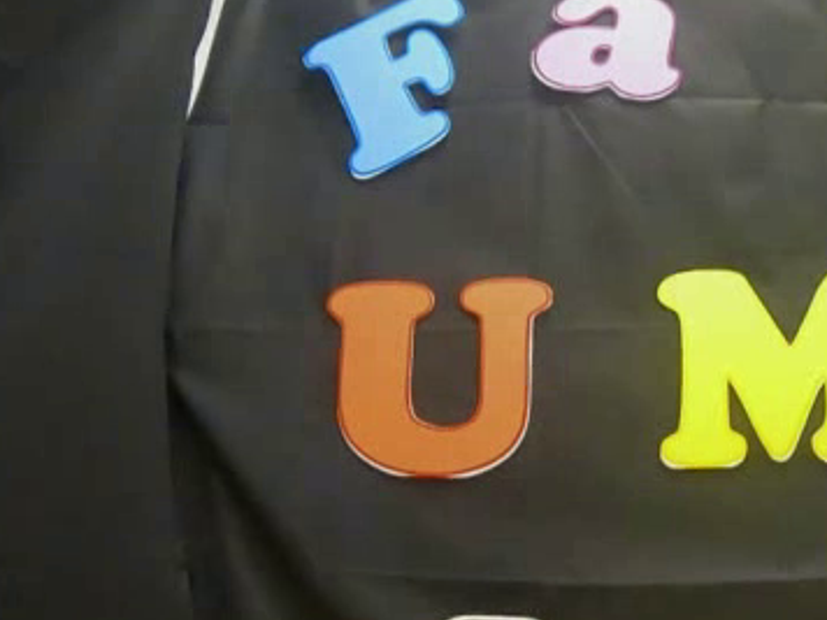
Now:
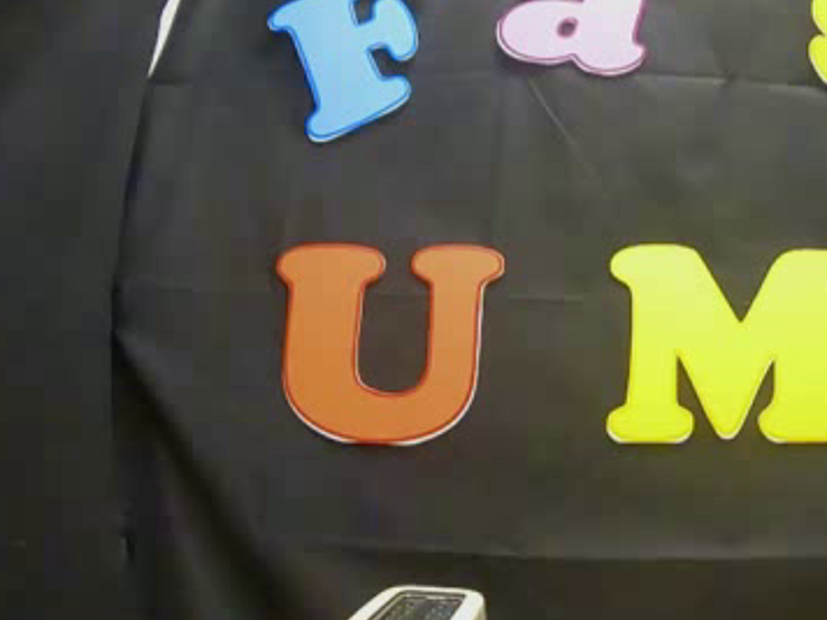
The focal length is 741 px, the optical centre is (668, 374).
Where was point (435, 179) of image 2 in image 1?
[479, 213]
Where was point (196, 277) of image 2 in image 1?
[247, 316]
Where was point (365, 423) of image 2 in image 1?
[422, 457]
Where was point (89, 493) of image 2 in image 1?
[148, 530]
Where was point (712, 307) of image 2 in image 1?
[760, 330]
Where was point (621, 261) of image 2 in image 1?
[668, 287]
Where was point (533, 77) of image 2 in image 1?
[570, 106]
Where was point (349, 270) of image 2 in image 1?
[399, 306]
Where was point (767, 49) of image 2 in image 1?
[802, 68]
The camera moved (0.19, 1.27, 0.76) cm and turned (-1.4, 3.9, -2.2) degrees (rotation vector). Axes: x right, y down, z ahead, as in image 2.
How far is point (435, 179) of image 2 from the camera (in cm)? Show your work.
Same point in image 1: (479, 213)
Lens distortion: too large to triangulate
Depth ≈ 97.2 cm
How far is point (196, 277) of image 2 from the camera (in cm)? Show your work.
Same point in image 1: (247, 316)
Lens distortion: too large to triangulate
Depth ≈ 87.1 cm
